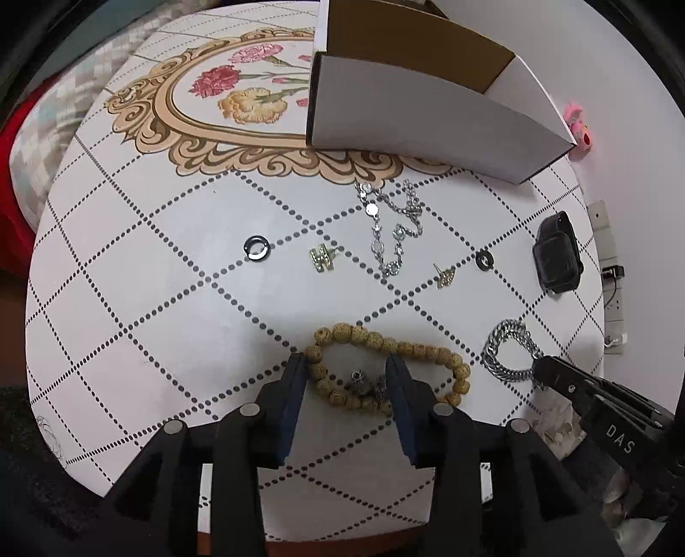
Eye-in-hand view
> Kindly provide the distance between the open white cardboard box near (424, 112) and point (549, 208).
16.7 centimeters
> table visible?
yes
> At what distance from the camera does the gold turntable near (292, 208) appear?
I don't see any gold turntable in this image.
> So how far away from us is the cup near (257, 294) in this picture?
The camera can't see the cup from here.
